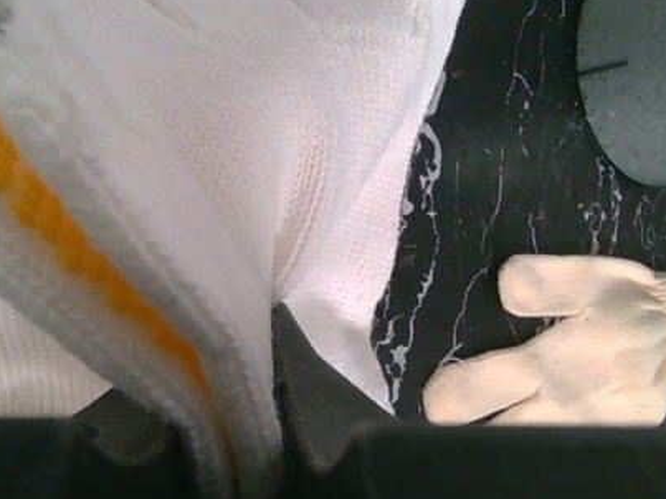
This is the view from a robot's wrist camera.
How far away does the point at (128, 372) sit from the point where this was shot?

Approximately 76 millimeters

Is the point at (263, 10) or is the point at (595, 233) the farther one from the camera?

The point at (595, 233)

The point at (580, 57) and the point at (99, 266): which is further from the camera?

The point at (580, 57)

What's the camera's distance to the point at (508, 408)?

Approximately 343 millimeters

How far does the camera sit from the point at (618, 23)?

Approximately 342 millimeters

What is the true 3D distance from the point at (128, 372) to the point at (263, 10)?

Approximately 93 millimeters

